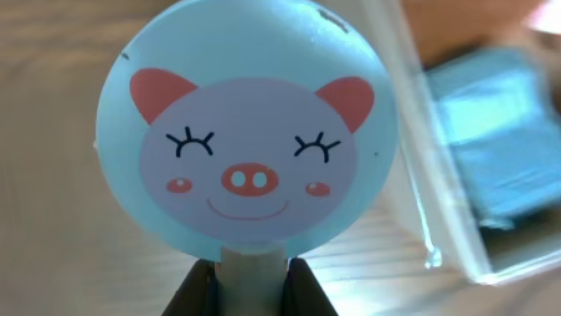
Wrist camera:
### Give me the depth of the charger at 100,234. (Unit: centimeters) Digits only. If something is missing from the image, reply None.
None

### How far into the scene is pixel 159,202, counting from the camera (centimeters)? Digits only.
7.2

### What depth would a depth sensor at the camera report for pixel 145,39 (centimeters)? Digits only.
6.0

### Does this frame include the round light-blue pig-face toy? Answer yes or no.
Yes.

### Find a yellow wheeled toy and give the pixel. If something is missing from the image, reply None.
None

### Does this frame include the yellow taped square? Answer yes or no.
No.

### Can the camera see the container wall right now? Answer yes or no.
Yes.

